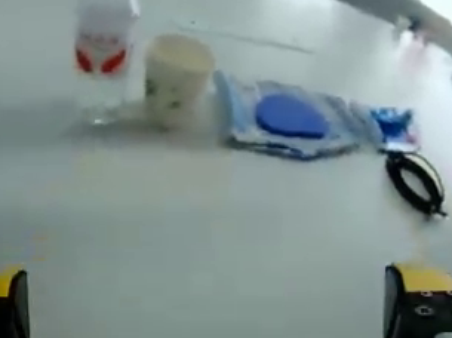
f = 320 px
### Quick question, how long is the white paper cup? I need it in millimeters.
95 mm

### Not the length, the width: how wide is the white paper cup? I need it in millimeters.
59 mm

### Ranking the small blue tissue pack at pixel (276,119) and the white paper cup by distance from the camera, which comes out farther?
The small blue tissue pack

